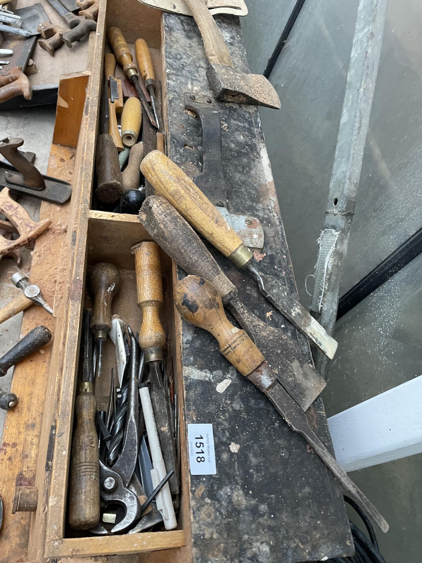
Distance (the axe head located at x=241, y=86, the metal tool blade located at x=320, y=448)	50.7 centimeters
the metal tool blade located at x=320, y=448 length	20.4 centimeters
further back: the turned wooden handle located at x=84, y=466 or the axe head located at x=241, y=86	the axe head
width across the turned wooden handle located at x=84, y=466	2.8 centimeters
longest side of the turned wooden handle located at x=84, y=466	13.7 centimeters
